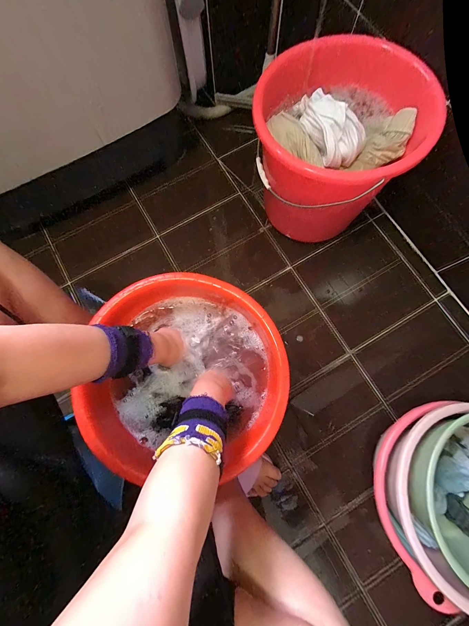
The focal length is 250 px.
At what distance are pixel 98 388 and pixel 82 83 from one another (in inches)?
21.61

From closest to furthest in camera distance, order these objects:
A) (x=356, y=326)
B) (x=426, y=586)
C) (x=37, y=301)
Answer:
1. (x=37, y=301)
2. (x=426, y=586)
3. (x=356, y=326)

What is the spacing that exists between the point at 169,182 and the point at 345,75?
0.540m

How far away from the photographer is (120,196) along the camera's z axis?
78.5 cm

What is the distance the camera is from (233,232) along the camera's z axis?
777mm

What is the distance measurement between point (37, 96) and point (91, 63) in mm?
120

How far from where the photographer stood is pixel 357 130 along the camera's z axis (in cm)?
48.9

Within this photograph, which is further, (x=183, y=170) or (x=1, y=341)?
(x=183, y=170)

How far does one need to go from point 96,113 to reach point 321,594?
2.947 ft

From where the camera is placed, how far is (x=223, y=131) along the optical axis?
92.2 cm

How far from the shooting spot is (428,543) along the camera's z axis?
1.573ft

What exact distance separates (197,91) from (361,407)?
103.7cm

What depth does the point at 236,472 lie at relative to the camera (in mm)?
369

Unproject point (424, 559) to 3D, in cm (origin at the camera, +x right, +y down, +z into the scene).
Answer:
(36.7, 47.6, 47.9)

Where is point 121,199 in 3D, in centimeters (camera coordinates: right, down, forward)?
(-36.2, -36.3, 79.1)

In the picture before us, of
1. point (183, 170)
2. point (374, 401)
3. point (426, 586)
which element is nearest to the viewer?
point (426, 586)

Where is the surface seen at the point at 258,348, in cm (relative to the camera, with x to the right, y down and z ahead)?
(4.6, 6.9, 47.9)

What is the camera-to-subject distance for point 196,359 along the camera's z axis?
19.21 inches

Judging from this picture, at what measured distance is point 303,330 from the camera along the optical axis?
70.6 centimetres

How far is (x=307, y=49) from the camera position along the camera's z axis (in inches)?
19.64

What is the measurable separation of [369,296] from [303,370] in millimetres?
302

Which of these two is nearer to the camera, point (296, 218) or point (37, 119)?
point (37, 119)

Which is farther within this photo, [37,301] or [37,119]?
[37,119]
